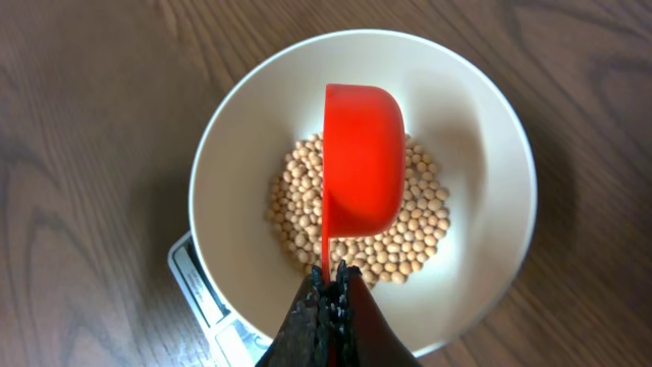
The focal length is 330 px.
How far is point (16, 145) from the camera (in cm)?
34.8
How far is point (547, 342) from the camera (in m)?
0.210
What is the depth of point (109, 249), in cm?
29.1
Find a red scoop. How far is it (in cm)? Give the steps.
Position in the image: (362, 153)
Endpoints: (322, 183), (404, 185)
Span in pixels = sqrt((404 - 322)**2 + (185 - 183)**2) = 82 px
True span ~ 2.8 cm
Distance from the camera = focal length * true span / span in pixels = 330 * 2.8 / 82 = 11.3 cm
